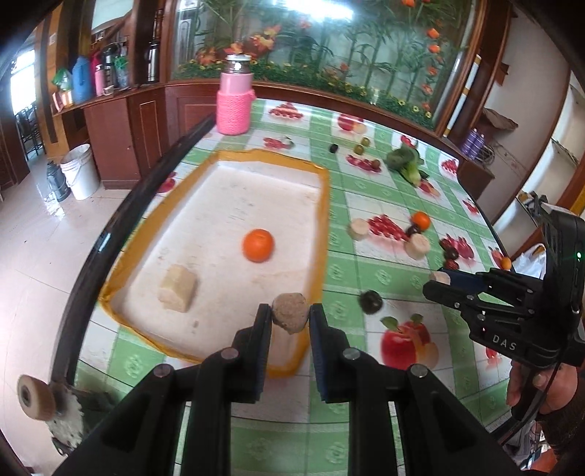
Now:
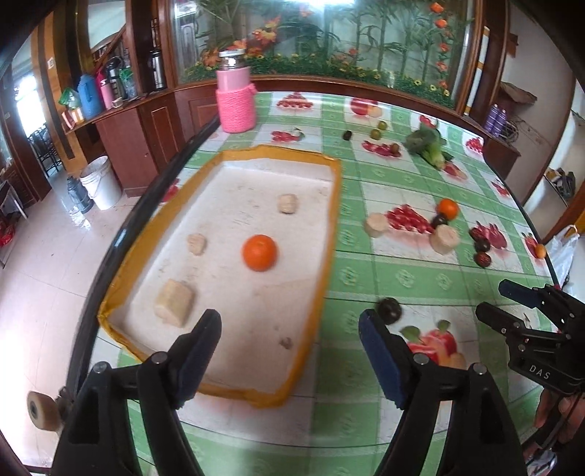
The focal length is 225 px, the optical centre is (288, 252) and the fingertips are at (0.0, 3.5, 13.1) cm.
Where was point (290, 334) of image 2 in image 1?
[289, 318]
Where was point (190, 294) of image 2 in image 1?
[194, 280]
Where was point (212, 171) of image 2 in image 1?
[209, 168]
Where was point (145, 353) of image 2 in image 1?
[152, 337]
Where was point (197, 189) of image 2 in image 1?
[195, 184]
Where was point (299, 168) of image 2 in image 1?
[290, 173]
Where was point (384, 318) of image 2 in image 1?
[367, 307]
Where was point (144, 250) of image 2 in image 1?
[146, 237]
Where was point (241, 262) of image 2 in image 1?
[240, 253]
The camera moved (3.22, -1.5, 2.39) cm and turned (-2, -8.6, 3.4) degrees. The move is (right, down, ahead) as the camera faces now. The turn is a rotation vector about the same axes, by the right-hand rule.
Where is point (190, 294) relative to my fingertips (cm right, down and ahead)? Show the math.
In image 1: (194, 280)
Lens distortion: small
Without the rotation = (194, 280) rotated by (2, 8.6, -3.4) degrees = (233, 275)
Shift in x = 233 - 190 = 43 px
Pixels from centre = 233 - 288 = -55 px
Depth = (focal length × move right - pixels from centre × move ahead) / shift = (225 × 3.22 - (-55) × 2.39) / 43 = (724.5 - (-131.45)) / 43 = 855.95 / 43 = 19.9 cm
Right of the camera ≈ -9.4 cm
Down from the camera ≈ 4.0 cm
Offset = (right, down, depth) - fingertips = (-9.4, 4.0, 19.9) - (0.0, 3.5, 13.1) = (-9.4, 0.5, 6.8) cm
If I closed now, would that point be between the fingertips? no
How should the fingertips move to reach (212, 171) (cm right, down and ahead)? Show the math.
In image 1: (209, 168)
Lens distortion: small
Without the rotation = (209, 168) rotated by (2, 8.6, -3.4) degrees = (240, 166)
Shift in x = 240 - 212 = 28 px
Pixels from centre = 240 - 288 = -48 px
Depth = (focal length × move right - pixels from centre × move ahead) / shift = (225 × 3.22 - (-48) × 2.39) / 28 = (724.5 - (-114.72)) / 28 = 839.22 / 28 = 30.0 cm
Right of the camera ≈ -11.1 cm
Down from the camera ≈ -11.8 cm
Offset = (right, down, depth) - fingertips = (-11.1, -11.8, 30.0) - (0.0, 3.5, 13.1) = (-11.1, -15.3, 16.9) cm
If I closed now, would that point be between the fingertips? no
